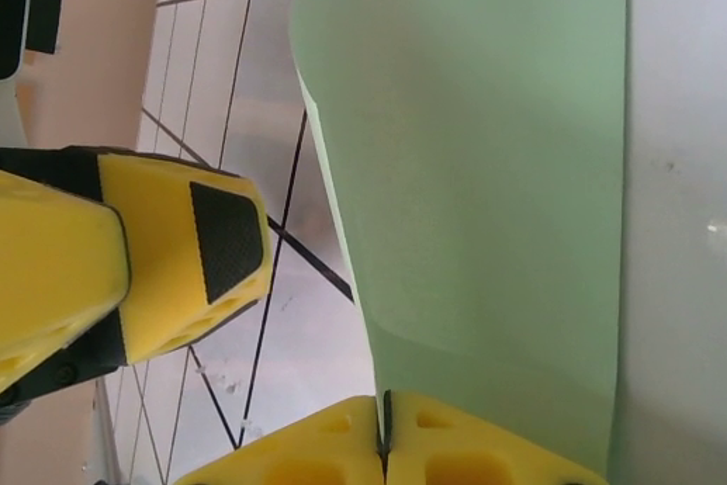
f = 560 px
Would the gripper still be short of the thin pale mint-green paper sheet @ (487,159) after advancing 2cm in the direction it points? Yes.
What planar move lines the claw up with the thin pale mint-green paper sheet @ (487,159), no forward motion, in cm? About 2.2cm to the right and 3.1cm up.
